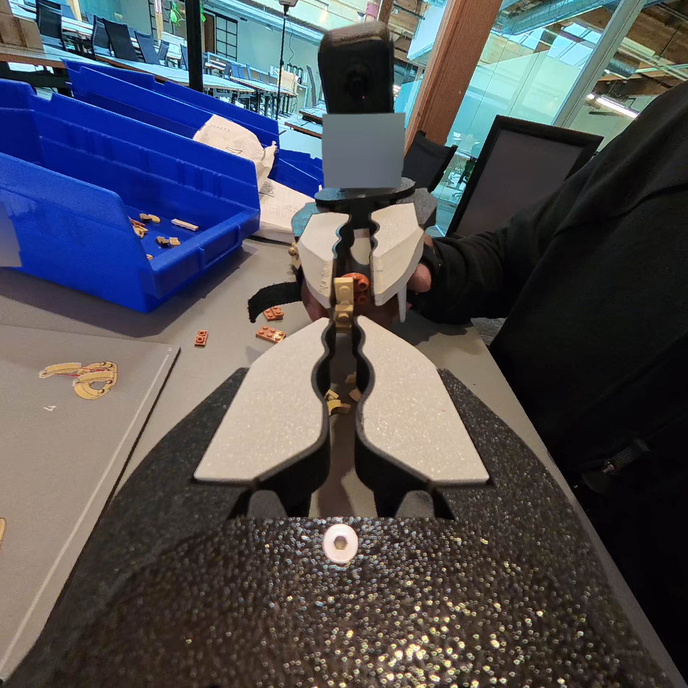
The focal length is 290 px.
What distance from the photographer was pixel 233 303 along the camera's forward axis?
29.9 cm

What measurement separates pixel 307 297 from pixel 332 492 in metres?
0.123

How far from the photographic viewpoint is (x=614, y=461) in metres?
0.201

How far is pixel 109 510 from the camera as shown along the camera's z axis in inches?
2.25

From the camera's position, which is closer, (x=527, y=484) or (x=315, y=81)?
(x=527, y=484)

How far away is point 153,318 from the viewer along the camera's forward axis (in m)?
0.253

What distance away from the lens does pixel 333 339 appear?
0.401 ft

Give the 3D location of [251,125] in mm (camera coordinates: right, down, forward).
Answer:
(-202, -479, 639)

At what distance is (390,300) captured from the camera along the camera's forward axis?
225mm

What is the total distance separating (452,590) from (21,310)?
32.3cm

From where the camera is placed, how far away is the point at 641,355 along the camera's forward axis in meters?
0.204

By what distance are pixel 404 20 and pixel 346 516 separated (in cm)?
737.2

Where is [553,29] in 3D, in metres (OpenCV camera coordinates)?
(2.453, -3.684, 3.420)

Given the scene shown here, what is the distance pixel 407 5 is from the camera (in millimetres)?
4799

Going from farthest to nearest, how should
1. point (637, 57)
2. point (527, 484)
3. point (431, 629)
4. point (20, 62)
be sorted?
point (637, 57)
point (20, 62)
point (527, 484)
point (431, 629)

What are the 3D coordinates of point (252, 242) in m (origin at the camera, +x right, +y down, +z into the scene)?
(-0.130, -0.144, 0.415)

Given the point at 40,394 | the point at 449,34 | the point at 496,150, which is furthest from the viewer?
the point at 449,34

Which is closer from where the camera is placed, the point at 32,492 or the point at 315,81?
the point at 32,492

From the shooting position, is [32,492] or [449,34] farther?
[449,34]

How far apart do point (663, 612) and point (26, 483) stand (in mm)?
356

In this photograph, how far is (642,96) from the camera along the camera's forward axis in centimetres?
404.6

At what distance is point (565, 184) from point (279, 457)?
16.47 inches

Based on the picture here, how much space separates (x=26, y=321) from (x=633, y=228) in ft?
1.554
